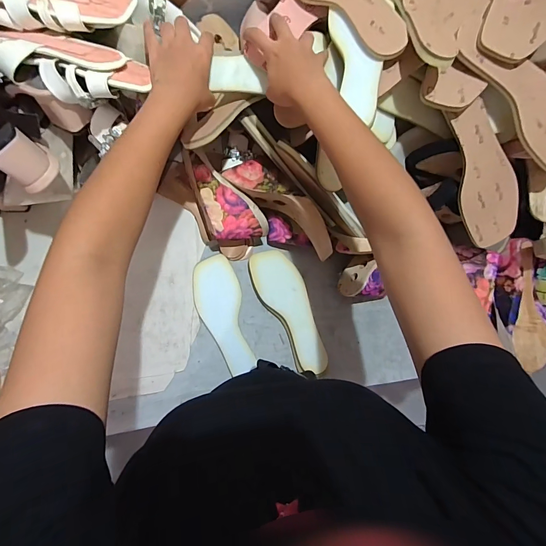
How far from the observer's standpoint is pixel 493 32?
41.6 centimetres

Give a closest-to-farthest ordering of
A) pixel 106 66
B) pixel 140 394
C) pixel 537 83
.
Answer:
pixel 106 66 → pixel 537 83 → pixel 140 394

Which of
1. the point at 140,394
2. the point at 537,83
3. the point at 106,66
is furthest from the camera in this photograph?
the point at 140,394

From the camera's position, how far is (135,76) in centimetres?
40.5

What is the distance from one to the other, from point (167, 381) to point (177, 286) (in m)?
0.163

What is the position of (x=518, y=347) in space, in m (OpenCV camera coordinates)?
(0.399, 0.121, 0.540)

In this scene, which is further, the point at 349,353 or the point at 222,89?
the point at 349,353

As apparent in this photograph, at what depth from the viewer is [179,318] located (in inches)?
23.04

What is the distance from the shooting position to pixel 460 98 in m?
0.441

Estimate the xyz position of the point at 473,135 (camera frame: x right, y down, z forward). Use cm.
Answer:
(28.4, -19.5, 47.2)

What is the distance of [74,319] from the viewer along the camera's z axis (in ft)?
0.807

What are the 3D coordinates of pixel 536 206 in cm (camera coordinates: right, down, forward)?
(40.5, -10.2, 51.1)

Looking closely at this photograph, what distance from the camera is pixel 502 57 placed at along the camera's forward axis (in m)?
0.420

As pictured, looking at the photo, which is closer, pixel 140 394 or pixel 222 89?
pixel 222 89

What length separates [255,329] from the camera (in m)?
0.604

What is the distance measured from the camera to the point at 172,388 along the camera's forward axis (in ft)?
1.888

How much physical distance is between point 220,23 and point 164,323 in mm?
525

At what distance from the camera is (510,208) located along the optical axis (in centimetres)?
49.5

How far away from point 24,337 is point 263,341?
1.320 feet

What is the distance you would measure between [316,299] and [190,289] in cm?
23.2

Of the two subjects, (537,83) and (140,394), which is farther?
(140,394)

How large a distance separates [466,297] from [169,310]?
0.463 metres

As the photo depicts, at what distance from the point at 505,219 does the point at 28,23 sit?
69.7cm
